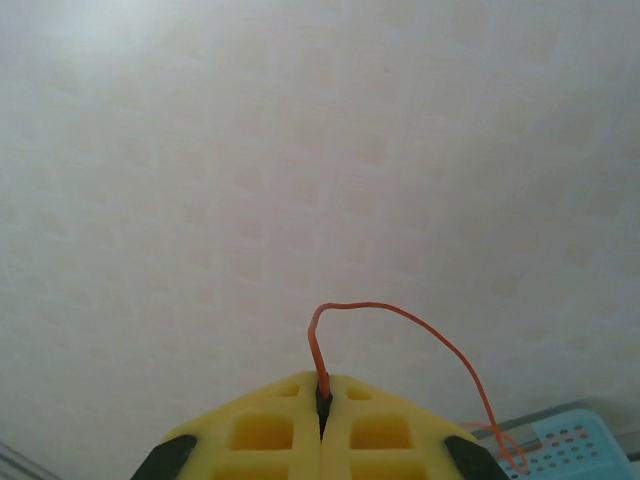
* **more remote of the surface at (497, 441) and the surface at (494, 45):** the surface at (497, 441)
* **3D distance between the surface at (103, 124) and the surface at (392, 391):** 39.8 cm
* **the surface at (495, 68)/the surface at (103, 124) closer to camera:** the surface at (495, 68)
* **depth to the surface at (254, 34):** 26.5 cm
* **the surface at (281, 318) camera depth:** 41.1 cm
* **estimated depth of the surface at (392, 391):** 45.8 cm
